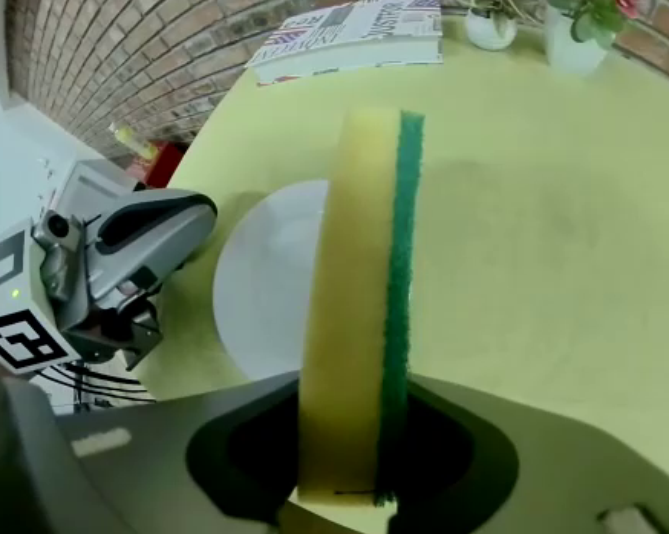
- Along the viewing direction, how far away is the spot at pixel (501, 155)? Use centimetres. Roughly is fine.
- about 14 centimetres
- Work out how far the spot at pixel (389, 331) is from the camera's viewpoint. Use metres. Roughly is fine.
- about 0.07 metres
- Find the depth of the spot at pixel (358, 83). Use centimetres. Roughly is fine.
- about 22 centimetres
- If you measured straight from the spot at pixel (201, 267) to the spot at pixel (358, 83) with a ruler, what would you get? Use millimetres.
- about 256 millimetres
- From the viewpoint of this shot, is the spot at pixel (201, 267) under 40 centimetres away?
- yes
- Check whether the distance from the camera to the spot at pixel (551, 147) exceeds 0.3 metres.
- no
